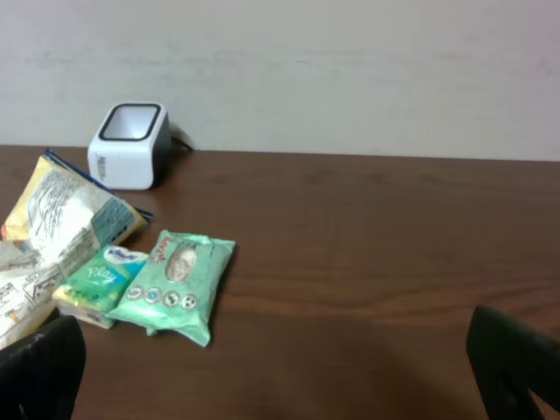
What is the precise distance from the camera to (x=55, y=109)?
0.588m

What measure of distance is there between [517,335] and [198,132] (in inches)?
22.12

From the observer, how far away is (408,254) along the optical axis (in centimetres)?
38.0

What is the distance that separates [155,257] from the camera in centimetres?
32.7

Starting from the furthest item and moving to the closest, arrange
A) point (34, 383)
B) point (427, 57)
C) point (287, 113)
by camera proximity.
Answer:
point (287, 113) → point (427, 57) → point (34, 383)

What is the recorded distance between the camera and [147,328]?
0.937ft

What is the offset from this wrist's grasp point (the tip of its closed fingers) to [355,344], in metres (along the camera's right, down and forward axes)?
(0.060, 0.068, 0.194)

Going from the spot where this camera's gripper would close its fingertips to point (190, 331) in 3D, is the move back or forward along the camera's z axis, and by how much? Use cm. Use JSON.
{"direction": "forward", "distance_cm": 18.9}

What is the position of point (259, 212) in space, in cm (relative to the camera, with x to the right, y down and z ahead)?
(-2.5, 0.3, 44.8)

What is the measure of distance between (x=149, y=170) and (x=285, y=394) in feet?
1.087

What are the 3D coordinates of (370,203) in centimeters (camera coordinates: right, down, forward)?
(11.0, -0.8, 46.5)

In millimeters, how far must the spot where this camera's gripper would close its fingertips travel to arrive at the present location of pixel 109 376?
223

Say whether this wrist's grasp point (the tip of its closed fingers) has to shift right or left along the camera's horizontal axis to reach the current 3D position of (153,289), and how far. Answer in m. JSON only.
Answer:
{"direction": "left", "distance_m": 0.097}

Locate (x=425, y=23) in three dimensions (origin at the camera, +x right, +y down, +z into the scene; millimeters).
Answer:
(186, -239, 489)

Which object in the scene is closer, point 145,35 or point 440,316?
point 440,316

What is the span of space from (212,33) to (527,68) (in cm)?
42.4

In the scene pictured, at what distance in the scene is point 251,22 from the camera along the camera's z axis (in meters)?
0.503

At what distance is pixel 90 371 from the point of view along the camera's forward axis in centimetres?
26.7

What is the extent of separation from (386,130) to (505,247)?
9.74 inches

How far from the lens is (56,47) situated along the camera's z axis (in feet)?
1.760

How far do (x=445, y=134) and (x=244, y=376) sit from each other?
0.462 metres

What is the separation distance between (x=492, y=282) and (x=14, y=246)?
0.425 metres

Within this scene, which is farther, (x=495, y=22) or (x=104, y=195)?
(x=495, y=22)

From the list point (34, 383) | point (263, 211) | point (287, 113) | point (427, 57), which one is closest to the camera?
point (34, 383)

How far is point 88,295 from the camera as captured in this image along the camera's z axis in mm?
294

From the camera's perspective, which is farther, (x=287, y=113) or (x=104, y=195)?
(x=287, y=113)

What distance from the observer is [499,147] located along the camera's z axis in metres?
0.568
